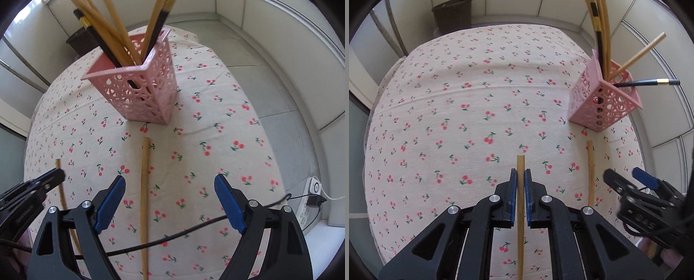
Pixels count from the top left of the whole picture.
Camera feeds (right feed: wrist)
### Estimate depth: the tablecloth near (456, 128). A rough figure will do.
The camera is 7 inches from the tablecloth near (456, 128).

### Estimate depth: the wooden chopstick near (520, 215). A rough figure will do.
The camera is 5 inches from the wooden chopstick near (520, 215).

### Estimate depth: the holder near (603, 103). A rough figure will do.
The camera is 6 inches from the holder near (603, 103).

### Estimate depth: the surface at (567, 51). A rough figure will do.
The camera is 10 inches from the surface at (567, 51).

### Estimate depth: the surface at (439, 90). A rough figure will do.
The camera is 8 inches from the surface at (439, 90).

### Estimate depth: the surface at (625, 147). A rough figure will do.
The camera is 8 inches from the surface at (625, 147).

